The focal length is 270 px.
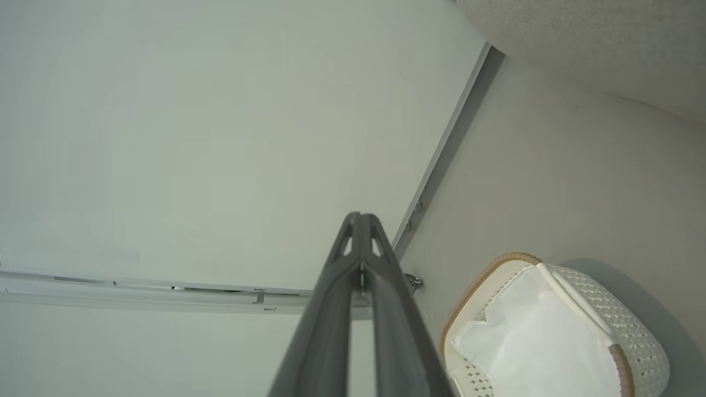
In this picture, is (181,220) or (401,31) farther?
(181,220)

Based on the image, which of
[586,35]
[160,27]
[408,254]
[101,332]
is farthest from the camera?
[408,254]

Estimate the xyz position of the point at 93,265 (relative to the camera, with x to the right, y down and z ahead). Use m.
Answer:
(-0.811, 0.208, 0.798)

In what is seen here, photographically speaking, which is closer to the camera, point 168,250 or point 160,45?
point 160,45

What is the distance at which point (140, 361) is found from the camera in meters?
0.636

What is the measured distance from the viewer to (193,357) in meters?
0.668

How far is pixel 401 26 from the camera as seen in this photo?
0.615 m

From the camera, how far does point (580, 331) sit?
36.5 cm

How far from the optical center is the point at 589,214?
0.442 meters

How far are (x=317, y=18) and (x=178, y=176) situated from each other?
0.508 metres

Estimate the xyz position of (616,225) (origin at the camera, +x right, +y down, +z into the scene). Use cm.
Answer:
(41.2, 4.1, 40.0)

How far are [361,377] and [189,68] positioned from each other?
0.915 metres

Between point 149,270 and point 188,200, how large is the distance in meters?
0.327

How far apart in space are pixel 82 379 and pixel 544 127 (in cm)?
118.9

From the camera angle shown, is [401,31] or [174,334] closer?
[401,31]

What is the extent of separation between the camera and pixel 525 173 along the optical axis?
583 millimetres

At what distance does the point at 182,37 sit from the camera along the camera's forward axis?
56.3cm

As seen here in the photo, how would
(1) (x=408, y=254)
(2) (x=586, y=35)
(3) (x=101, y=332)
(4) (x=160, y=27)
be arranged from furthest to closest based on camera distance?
(1) (x=408, y=254) > (3) (x=101, y=332) > (4) (x=160, y=27) > (2) (x=586, y=35)

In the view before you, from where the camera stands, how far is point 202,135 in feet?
2.184

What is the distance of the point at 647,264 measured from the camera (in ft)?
1.151

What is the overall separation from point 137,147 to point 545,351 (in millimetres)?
947

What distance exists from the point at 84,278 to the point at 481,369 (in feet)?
3.817

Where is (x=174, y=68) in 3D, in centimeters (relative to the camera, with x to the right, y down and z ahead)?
(-38.1, -27.8, 58.5)
